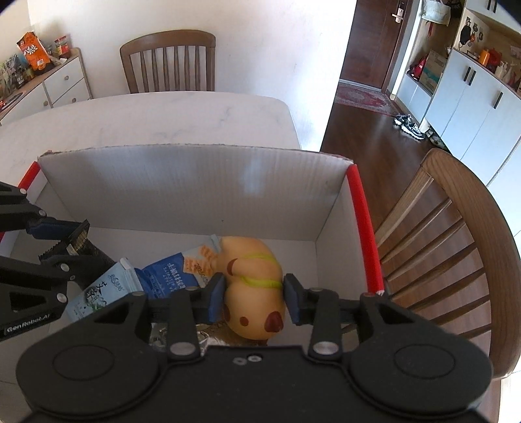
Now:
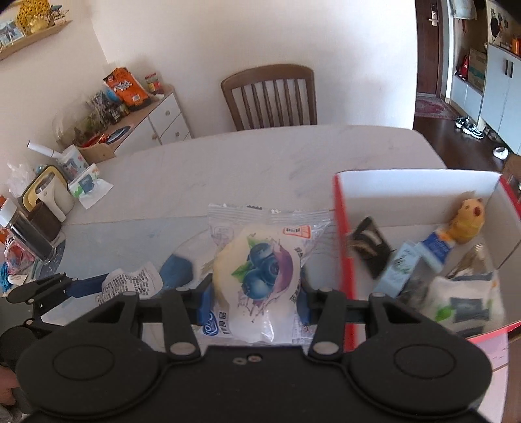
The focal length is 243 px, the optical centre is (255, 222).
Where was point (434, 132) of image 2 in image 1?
[369, 126]
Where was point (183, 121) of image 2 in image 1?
[84, 87]
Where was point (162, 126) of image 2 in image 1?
[57, 92]
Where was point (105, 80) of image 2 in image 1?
[18, 43]
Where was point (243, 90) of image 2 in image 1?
[142, 56]
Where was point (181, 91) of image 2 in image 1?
[87, 55]
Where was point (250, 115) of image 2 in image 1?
[146, 82]
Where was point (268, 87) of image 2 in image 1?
[168, 53]
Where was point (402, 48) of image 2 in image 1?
[331, 24]
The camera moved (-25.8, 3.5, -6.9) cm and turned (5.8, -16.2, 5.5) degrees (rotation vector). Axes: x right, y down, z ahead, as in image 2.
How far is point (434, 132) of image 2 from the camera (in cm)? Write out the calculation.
Match in image 1: (369, 126)
Lens distortion: too large to triangulate
Depth ≈ 163.8 cm
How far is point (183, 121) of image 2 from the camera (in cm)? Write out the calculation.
Match in image 1: (84, 87)
Lens distortion: too large to triangulate
Depth ≈ 123.8 cm
